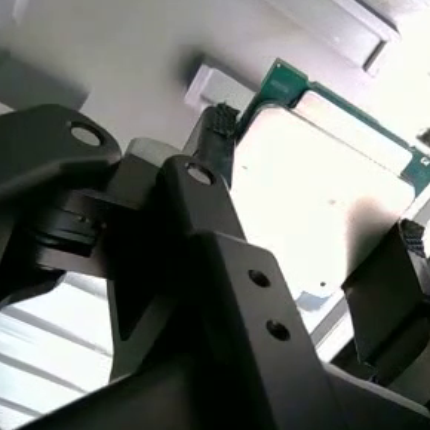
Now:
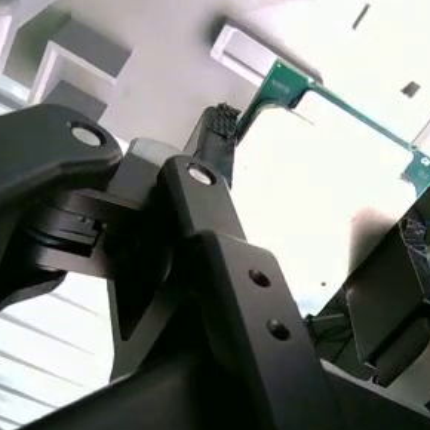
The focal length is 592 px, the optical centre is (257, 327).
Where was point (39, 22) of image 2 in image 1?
out of view
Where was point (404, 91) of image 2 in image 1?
[422, 135]
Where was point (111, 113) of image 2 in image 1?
hidden
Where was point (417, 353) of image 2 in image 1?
on the gripper
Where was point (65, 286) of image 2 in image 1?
[26, 356]
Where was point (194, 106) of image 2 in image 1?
hidden
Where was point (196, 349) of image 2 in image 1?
on the gripper
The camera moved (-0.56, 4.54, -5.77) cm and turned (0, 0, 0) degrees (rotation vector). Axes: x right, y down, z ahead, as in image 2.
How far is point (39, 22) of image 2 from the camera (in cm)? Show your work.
In image 1: out of view, so can't triangulate
Depth by eye ~ 29.1 cm
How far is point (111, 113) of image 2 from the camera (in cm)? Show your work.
In image 1: hidden, so can't triangulate
Depth by eye ~ 32.0 cm
